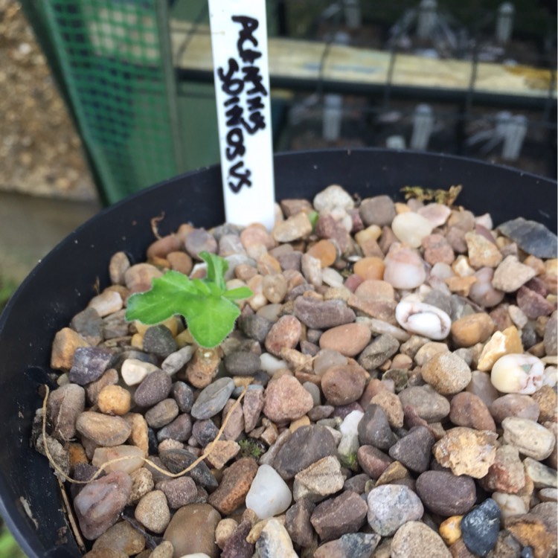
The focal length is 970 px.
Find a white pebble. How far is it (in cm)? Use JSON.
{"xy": [268, 493], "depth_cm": 24.3}
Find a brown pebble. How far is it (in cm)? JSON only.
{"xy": [103, 428], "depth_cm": 25.2}
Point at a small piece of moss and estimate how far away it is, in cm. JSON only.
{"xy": [432, 194], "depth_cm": 32.0}
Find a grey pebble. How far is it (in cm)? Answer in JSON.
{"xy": [102, 503], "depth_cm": 23.8}
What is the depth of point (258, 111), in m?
0.291
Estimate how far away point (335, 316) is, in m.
0.278
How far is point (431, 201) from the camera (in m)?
0.323
